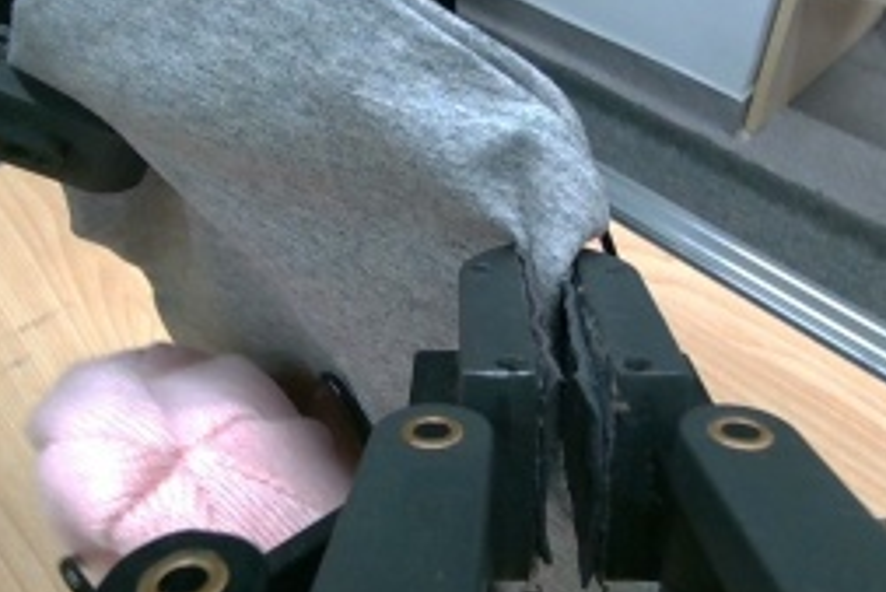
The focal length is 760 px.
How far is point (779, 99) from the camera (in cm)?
147.5
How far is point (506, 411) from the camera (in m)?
0.079
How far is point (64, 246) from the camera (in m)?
0.450
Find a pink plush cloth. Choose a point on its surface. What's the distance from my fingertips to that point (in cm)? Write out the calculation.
Where the fingertips would meet: at (538, 320), depth ≈ 11.2 cm
Pink plush cloth: at (176, 446), depth ≈ 14.5 cm
Forward = object depth - fingertip depth = 14.5 - 11.2 = 3.3 cm
Right of the fingertips ≈ -6.6 cm
Down from the fingertips ≈ 2.7 cm
Distance = √(forward² + right² + down²) = √(3.3² + (-6.6)² + 2.7²) = 7.9 cm
